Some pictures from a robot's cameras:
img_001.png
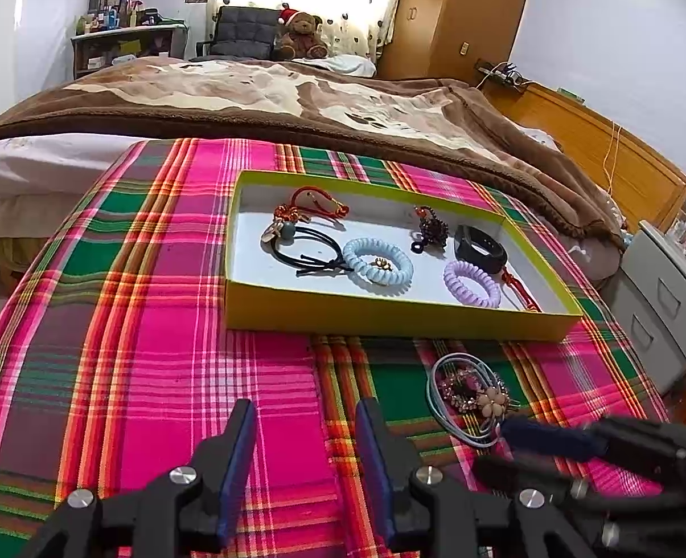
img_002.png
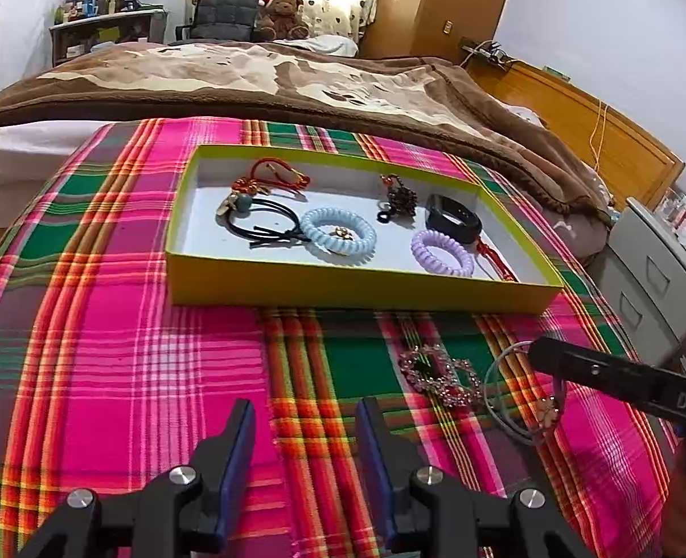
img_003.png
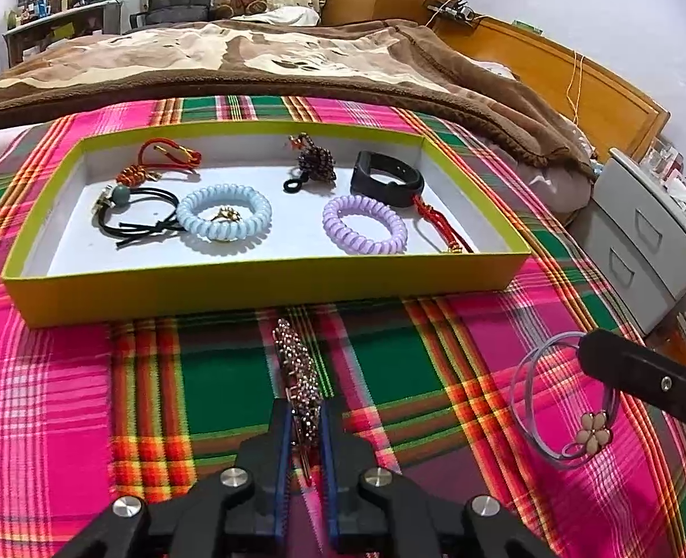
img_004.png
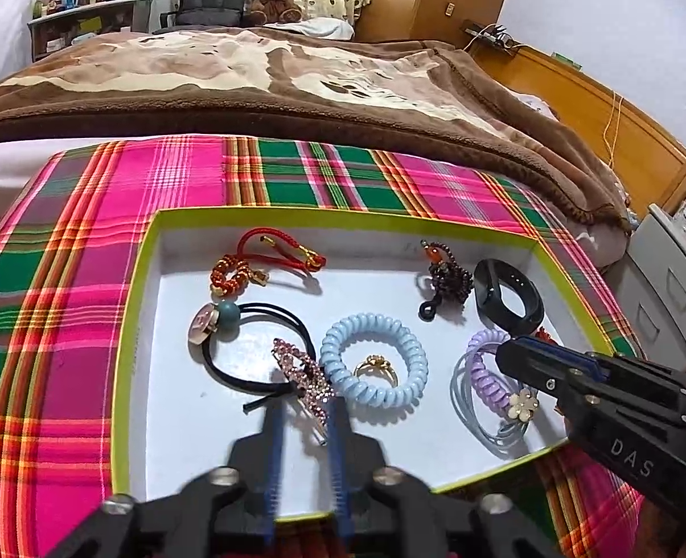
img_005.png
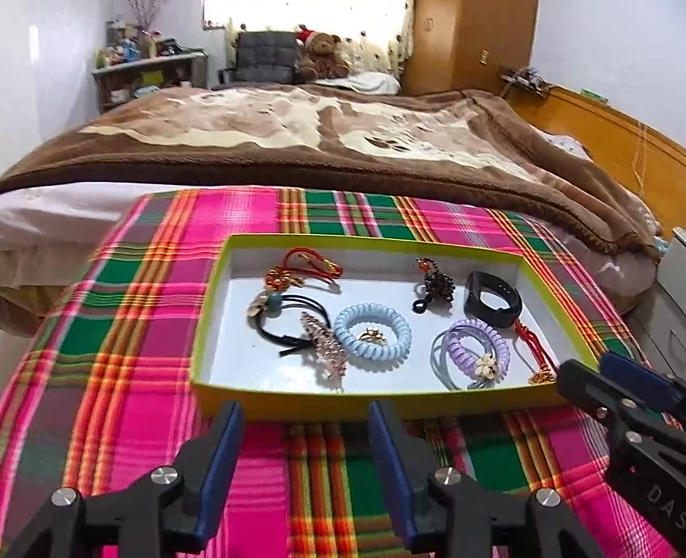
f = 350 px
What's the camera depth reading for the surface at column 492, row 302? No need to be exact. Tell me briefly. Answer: 299 mm, roughly.
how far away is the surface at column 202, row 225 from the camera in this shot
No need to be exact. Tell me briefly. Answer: 338 mm or so.
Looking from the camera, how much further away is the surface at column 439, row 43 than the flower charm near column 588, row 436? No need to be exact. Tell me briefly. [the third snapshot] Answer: Looks like 1268 mm.
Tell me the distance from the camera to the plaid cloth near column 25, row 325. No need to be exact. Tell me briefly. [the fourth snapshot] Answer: Maybe 125 mm.
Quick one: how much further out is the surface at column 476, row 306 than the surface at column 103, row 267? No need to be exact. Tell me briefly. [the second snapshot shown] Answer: By about 53 mm.
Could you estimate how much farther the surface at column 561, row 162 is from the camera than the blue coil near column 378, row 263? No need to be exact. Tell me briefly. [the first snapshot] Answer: Roughly 674 mm.
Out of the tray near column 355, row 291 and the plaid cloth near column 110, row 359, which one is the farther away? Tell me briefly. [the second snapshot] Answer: I think the tray.
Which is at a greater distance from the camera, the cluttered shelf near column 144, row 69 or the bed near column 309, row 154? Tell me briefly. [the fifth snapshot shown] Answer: Looks like the cluttered shelf.
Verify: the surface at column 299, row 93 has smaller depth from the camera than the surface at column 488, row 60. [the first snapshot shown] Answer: Yes.
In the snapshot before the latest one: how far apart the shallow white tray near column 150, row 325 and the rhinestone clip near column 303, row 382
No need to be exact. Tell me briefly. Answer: 76 mm or so.
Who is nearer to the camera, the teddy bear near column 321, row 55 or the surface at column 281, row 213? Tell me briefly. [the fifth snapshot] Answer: Pretty sure it's the surface at column 281, row 213.
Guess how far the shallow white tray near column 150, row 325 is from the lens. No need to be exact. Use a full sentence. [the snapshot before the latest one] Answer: The shallow white tray near column 150, row 325 sits about 143 mm away.
